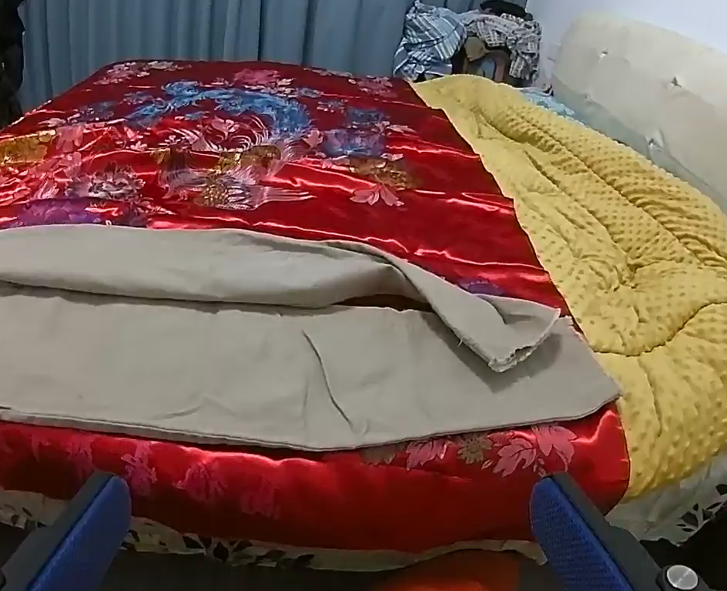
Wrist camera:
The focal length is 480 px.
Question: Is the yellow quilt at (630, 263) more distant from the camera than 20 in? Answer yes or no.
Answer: Yes.

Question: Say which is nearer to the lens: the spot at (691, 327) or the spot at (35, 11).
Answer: spot at (691, 327)

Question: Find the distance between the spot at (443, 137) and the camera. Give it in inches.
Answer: 49.1

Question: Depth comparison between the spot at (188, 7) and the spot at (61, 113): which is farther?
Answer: spot at (188, 7)

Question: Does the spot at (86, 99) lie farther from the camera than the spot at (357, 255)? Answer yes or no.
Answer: Yes.

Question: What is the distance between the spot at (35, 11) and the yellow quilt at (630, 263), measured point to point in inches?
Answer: 126.7

